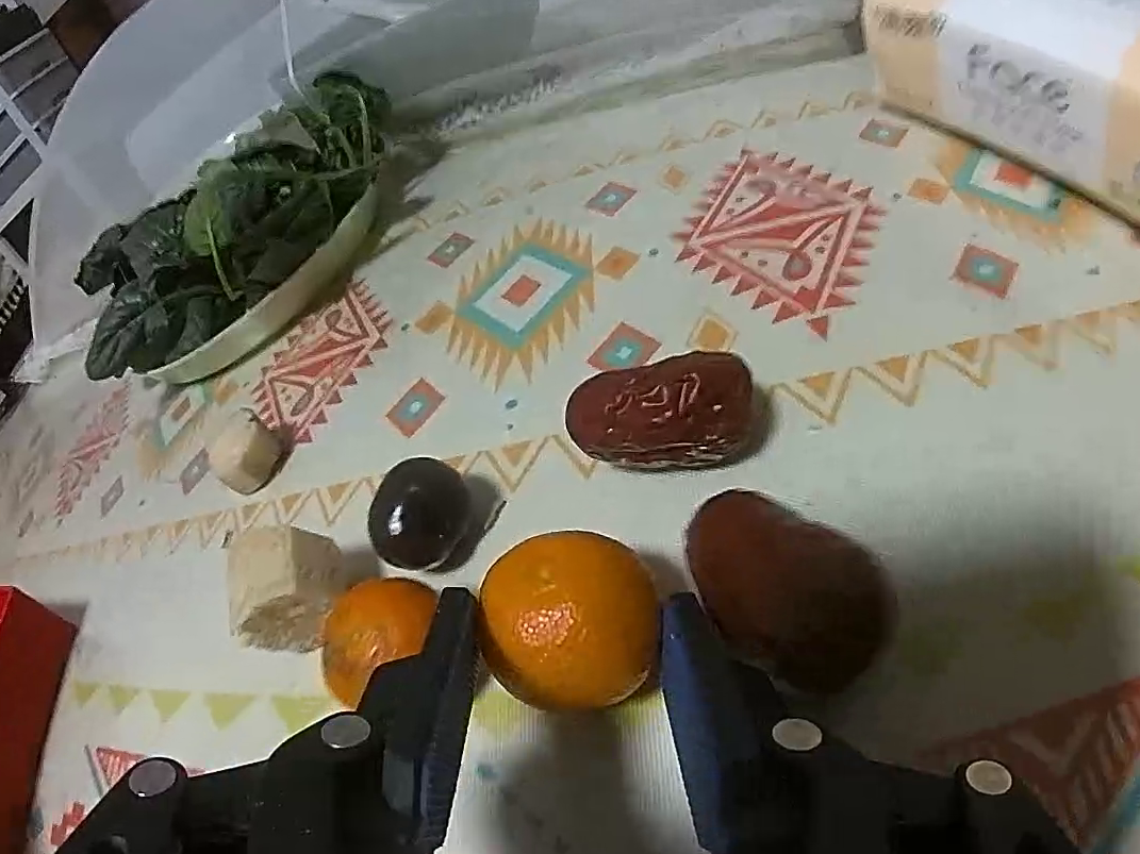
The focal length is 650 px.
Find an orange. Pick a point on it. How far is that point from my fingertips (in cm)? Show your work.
Where the fingertips would meet: at (567, 618), depth ≈ 12.9 cm
Orange: at (568, 599), depth ≈ 10.7 cm
Ahead = object depth - fingertip depth = 10.7 - 12.9 = -2.2 cm
Right of the fingertips ≈ 0.0 cm
Down from the fingertips ≈ -1.0 cm
Total distance = √(ahead² + right² + down²) = √((-2.2)² + 0.0² + (-1.0)²) = 2.4 cm
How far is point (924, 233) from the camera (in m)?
0.174
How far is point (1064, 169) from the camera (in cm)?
15.1
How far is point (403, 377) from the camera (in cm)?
22.2
